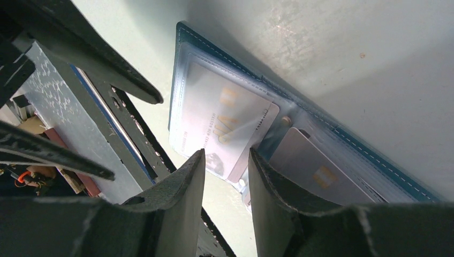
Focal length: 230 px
[INFO] end effector tip to the whitish credit card seen at column 224, row 111 distance: 0.03 m.
